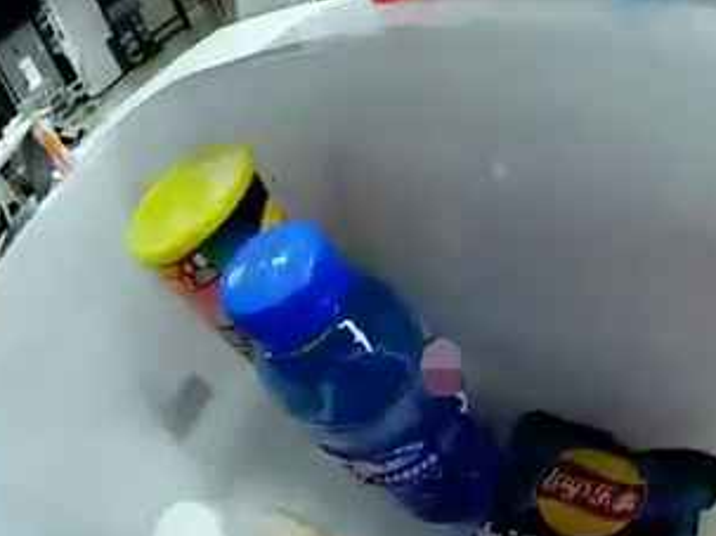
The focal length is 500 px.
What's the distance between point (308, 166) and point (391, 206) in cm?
Approx. 5.2 centimetres.
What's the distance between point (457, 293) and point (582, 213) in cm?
Approx. 8.4 centimetres.
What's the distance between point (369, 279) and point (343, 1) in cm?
Approx. 51.7 centimetres.
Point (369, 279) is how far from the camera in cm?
Approx. 17.2 centimetres.
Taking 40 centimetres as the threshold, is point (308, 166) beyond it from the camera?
No.
